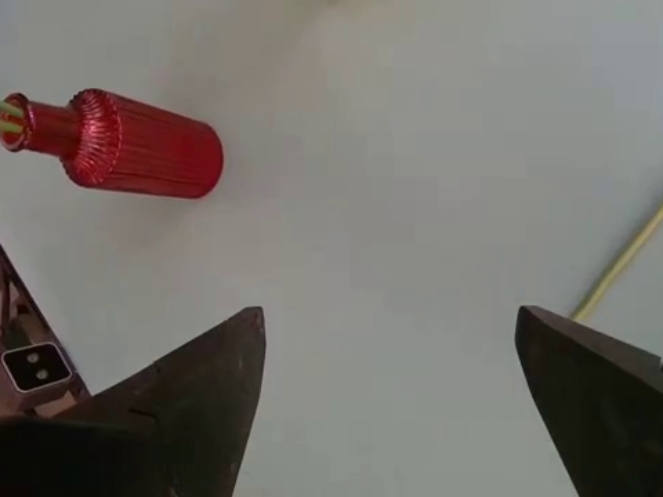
distant one of pixel (115, 25), pixel (572, 401):
pixel (115, 25)
viewer distance to pixel (46, 394):
37.7 centimeters
pixel (333, 336) distance to camera:
29.2 centimeters
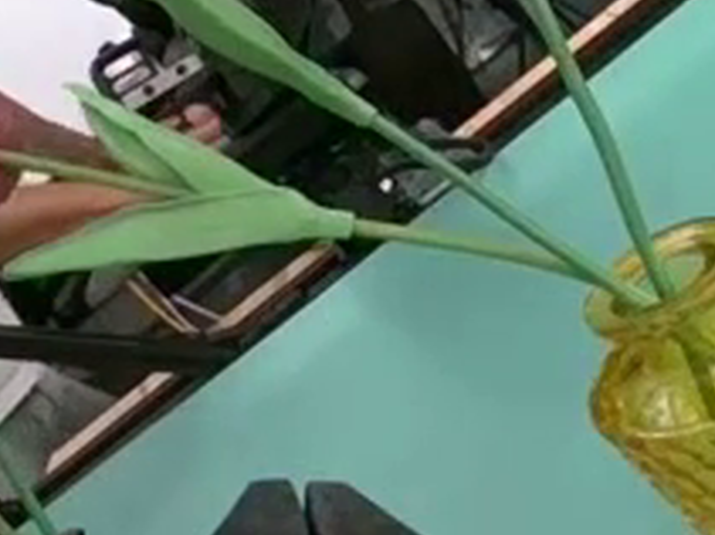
distant one of pixel (110, 228), pixel (564, 130):
pixel (564, 130)
viewer distance to pixel (62, 8):
318.9 centimeters
pixel (391, 282) distance to camera:
70.3 centimeters
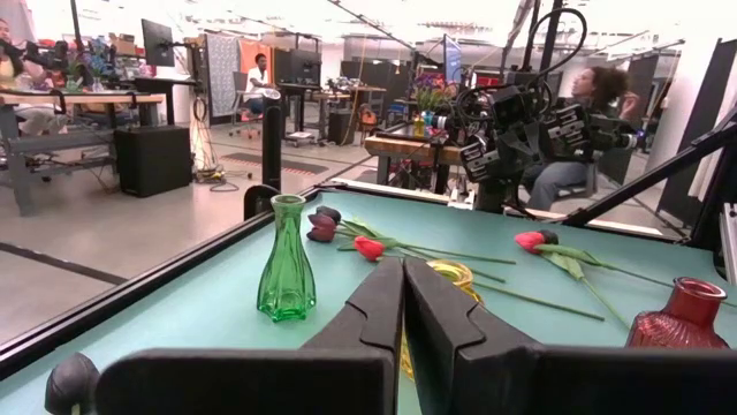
distant one of pixel (119, 58), pixel (370, 218):
pixel (119, 58)
viewer distance to pixel (50, 276):
204.2 centimeters
pixel (150, 206) distance to camera:
312.2 centimeters
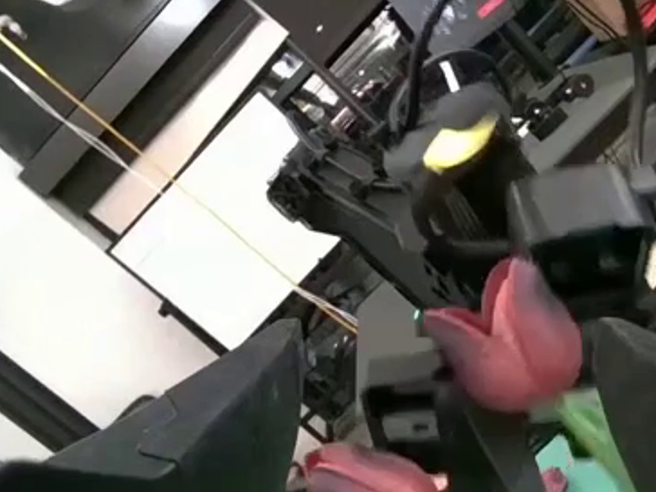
distant one of pixel (161, 442), pixel (211, 350):
pixel (211, 350)
viewer distance to pixel (38, 202):
348.0 centimeters
pixel (305, 74) distance to camera:
345.4 centimeters
